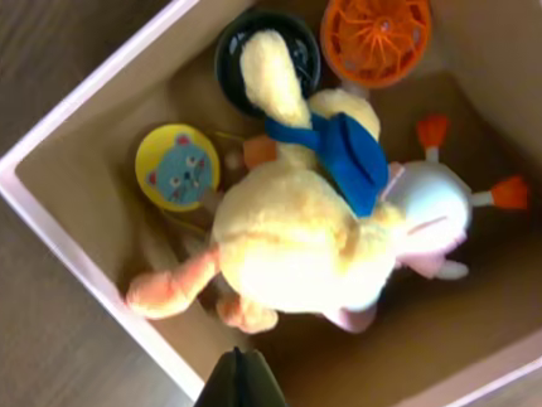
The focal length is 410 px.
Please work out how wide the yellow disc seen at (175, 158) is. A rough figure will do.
approx. 5 cm

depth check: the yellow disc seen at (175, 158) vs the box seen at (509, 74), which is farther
the yellow disc

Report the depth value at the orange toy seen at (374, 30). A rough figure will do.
approx. 19 cm

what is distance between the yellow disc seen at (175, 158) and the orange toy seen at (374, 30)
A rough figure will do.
approx. 12 cm

